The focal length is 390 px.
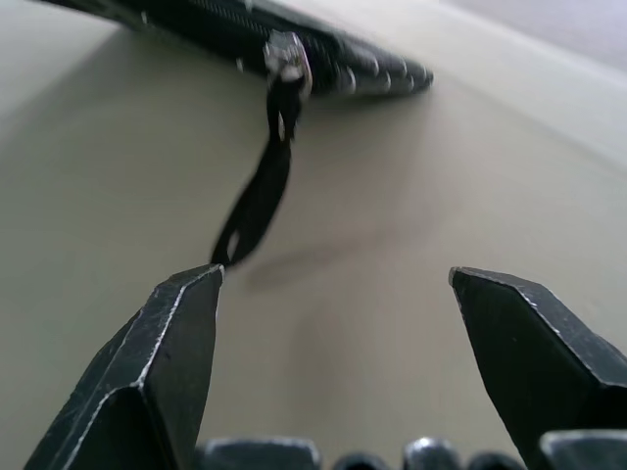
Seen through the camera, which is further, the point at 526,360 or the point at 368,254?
the point at 368,254

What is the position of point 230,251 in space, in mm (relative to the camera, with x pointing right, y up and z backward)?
(-25, -5, -126)

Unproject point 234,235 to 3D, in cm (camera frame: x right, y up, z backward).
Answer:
(-2.4, 0.0, -12.7)

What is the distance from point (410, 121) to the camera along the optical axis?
0.17m

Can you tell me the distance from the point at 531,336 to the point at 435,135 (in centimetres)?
11.7

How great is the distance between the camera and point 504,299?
0.252ft

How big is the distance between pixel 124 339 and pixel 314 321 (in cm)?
6.8

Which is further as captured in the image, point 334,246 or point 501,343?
point 334,246

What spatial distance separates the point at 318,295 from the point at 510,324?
0.07 m

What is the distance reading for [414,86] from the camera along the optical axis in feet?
0.57

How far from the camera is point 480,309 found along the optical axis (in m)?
0.09

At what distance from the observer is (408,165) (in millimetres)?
160

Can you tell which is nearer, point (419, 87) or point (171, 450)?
point (171, 450)

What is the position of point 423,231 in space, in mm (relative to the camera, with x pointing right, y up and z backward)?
(42, 1, -142)

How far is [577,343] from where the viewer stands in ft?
0.20

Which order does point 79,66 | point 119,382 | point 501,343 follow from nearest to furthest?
point 119,382
point 501,343
point 79,66

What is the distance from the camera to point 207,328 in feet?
0.27

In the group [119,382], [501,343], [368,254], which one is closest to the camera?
[119,382]

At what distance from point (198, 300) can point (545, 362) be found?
0.210 feet

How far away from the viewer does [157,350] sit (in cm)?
6.1

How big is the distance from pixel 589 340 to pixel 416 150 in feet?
0.37

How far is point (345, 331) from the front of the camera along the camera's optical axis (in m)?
0.12
